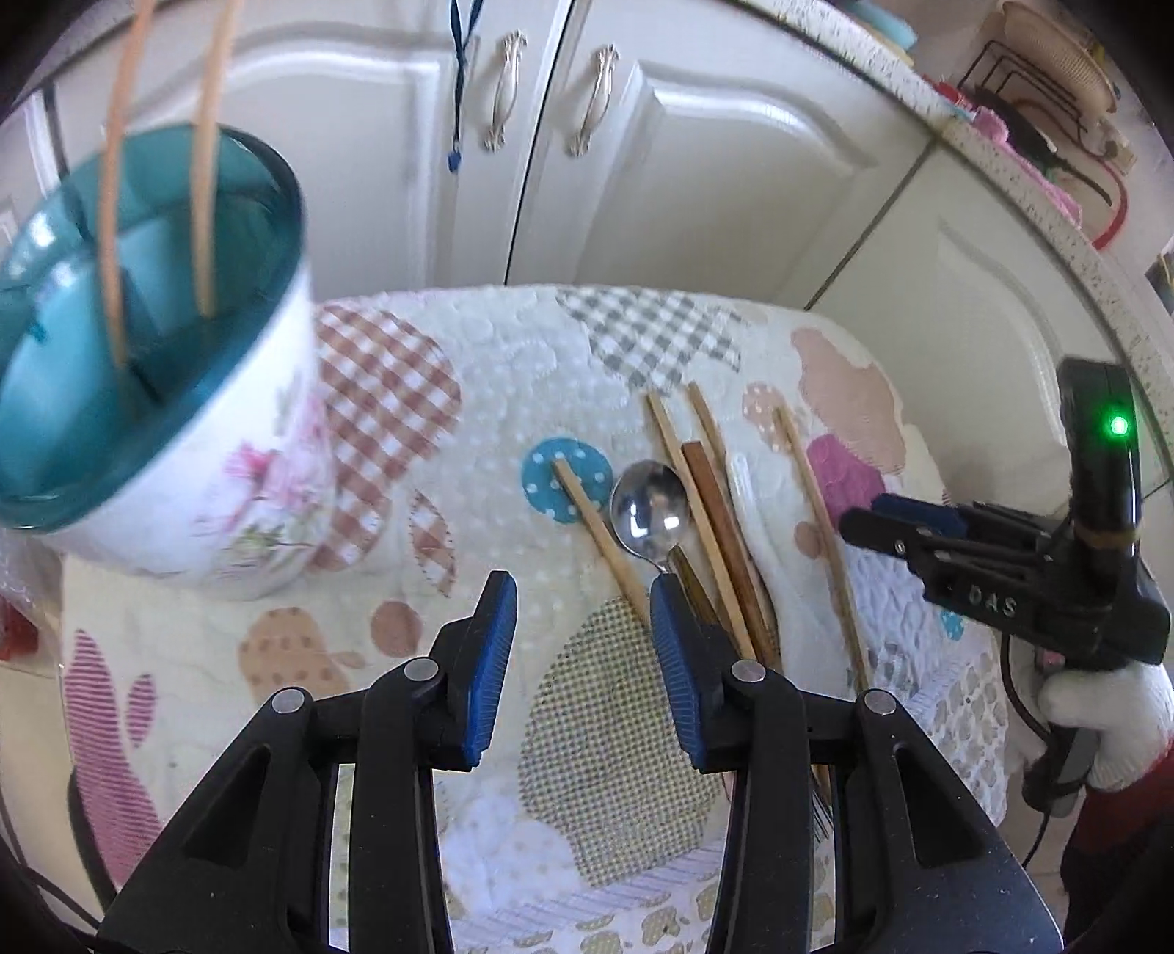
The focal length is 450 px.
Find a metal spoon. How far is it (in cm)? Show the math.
Pixel: (650, 505)
Endpoints: (632, 552), (668, 466)
Size in pixels = √((668 - 632)² + (552 - 466)²) = 93 px
Actual size ≈ 4.0 cm
Distance from the camera = focal length × actual size / size in pixels = 450 × 4.0 / 93 = 19.4 cm
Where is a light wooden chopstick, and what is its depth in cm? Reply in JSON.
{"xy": [629, 584], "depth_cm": 18.5}
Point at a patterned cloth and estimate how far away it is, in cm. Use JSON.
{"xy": [580, 839], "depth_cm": 13.2}
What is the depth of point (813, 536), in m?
0.224
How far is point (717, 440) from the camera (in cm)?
23.2
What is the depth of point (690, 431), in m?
0.234
